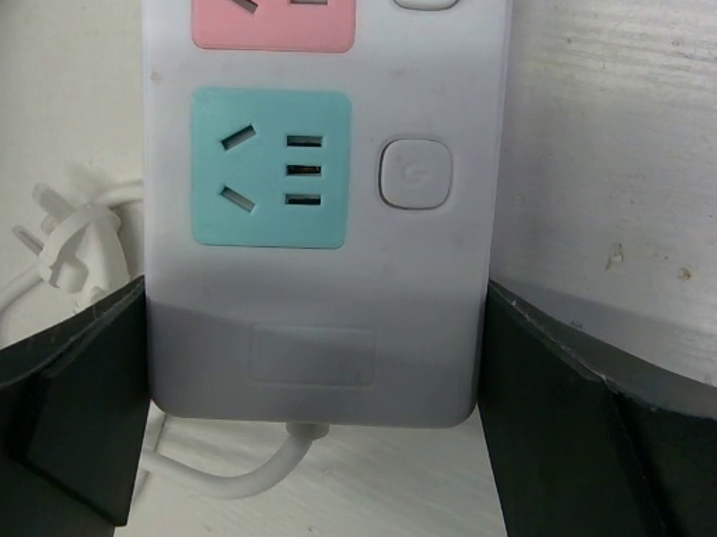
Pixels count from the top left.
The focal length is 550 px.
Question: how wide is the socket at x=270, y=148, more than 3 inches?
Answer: no

